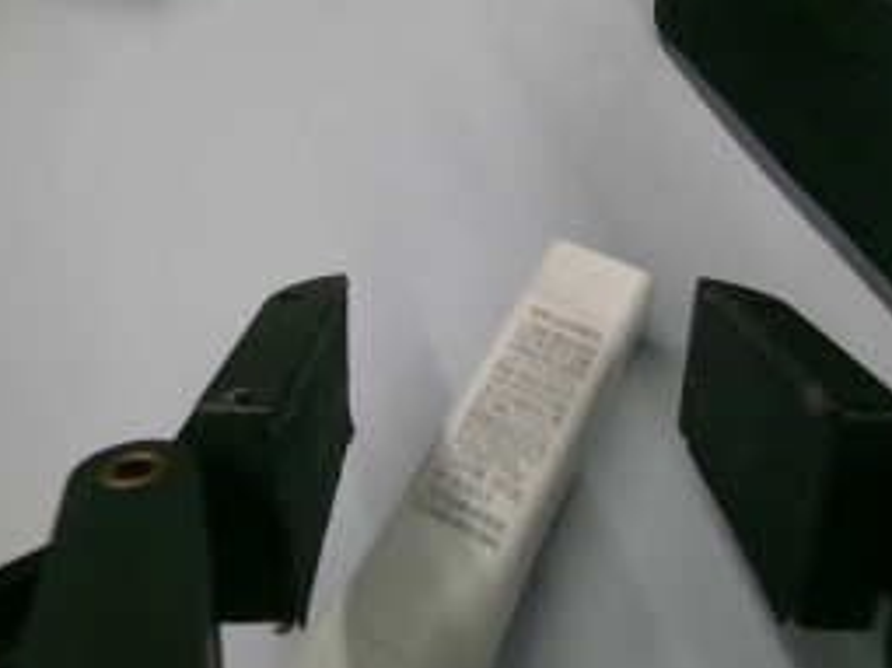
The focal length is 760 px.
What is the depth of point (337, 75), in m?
0.188
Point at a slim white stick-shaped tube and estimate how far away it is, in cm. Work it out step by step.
Location: (404, 638)
Endpoints: (427, 459), (543, 530)
Apparent size = √((543 − 427)² + (530 − 459)²) = 136 px
Physical size ≈ 1.9 cm
Depth = focal length × physical size ÷ apparent size = 760 × 1.9 ÷ 136 = 10.6 cm
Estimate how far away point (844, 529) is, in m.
0.071
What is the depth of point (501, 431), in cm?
11.2
